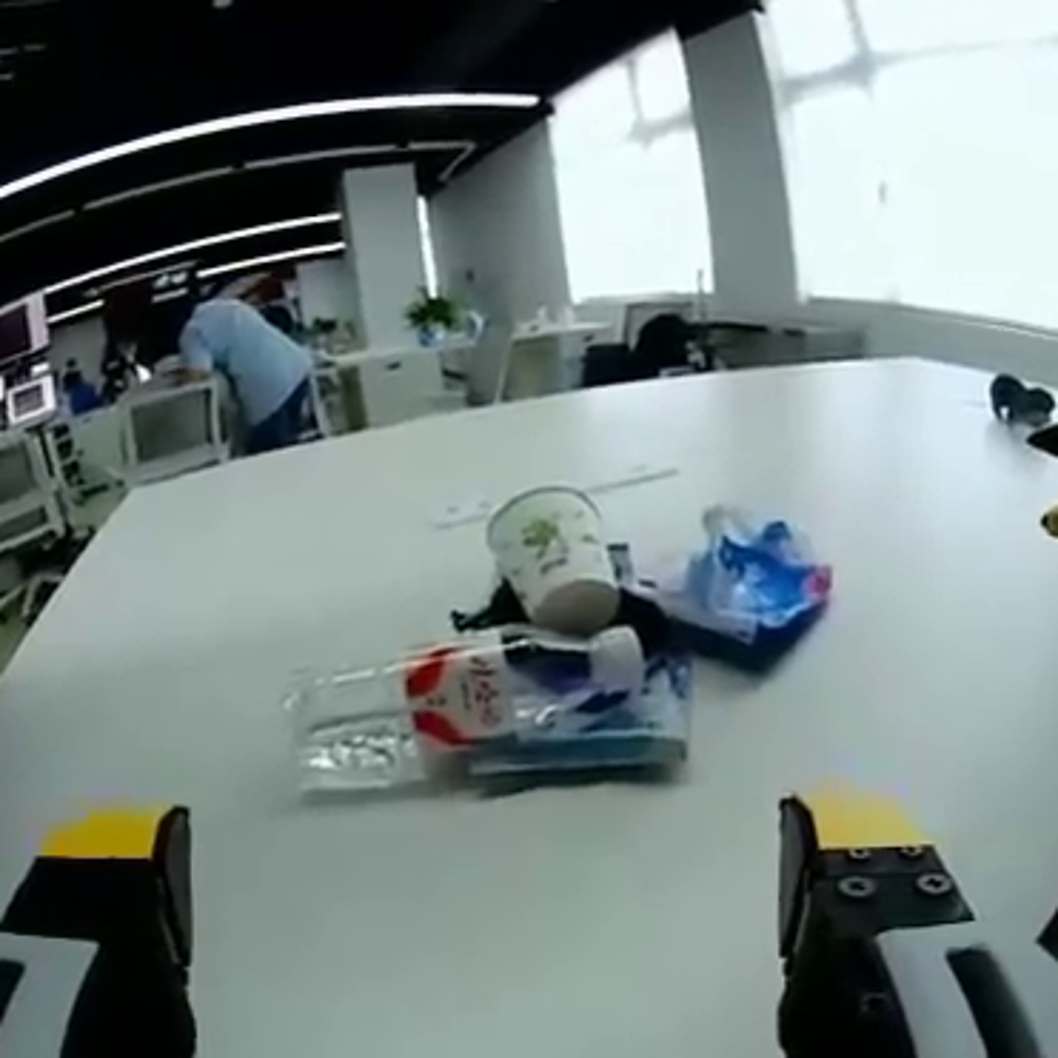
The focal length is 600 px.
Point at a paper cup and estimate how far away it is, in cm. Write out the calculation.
Position in the image: (551, 551)
Endpoints: (506, 576), (605, 551)
Span in pixels = sqrt((605 - 506)^2 + (576 - 551)^2) = 102 px
Actual span ≈ 6.1 cm
Distance = focal length * actual span / span in pixels = 600 * 6.1 / 102 = 35.9 cm
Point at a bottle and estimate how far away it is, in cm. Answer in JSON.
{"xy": [511, 691], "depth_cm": 27.1}
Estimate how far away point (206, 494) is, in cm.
87.4
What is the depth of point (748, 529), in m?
0.40
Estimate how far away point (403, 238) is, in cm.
538.8
